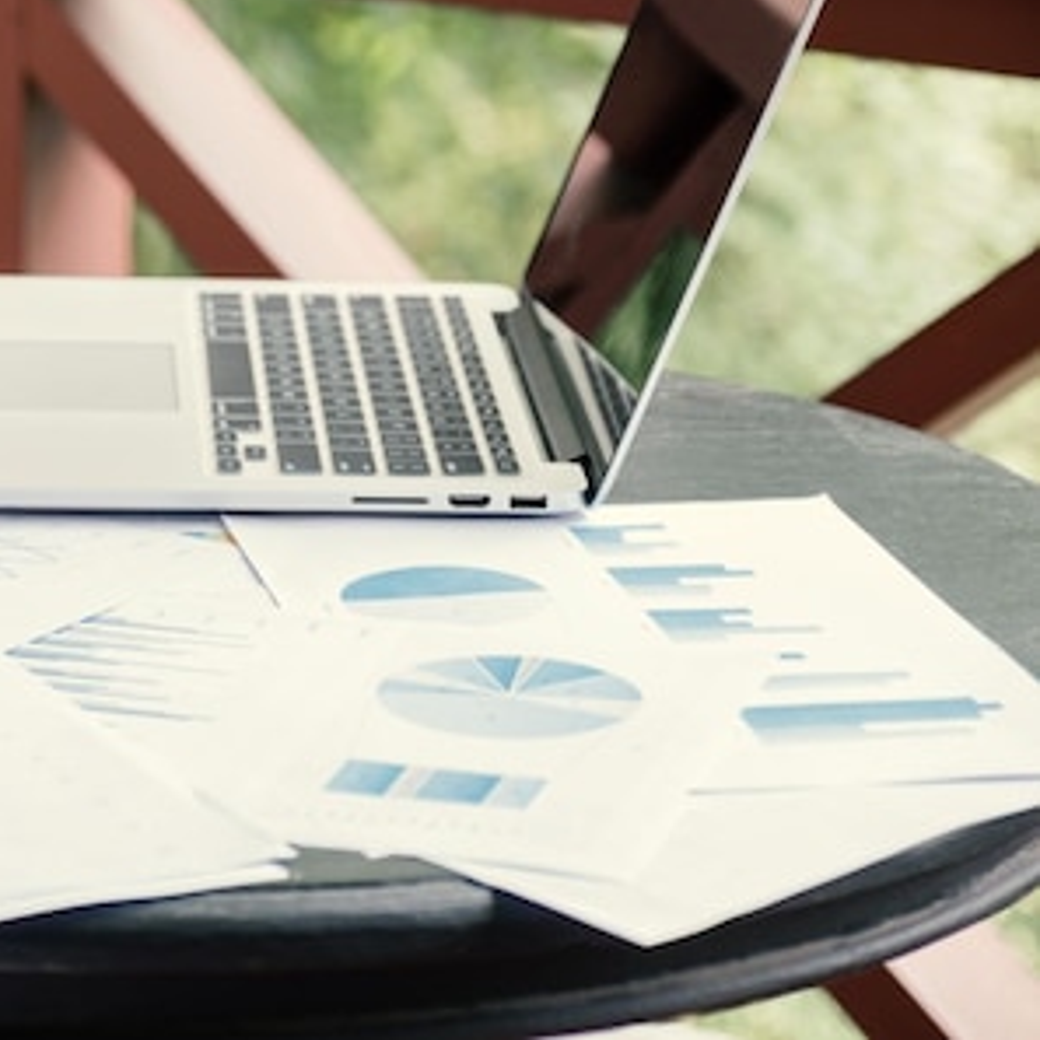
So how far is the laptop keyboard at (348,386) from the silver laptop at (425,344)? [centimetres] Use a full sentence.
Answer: The estimated distance from the silver laptop at (425,344) to the laptop keyboard at (348,386) is 6 cm.
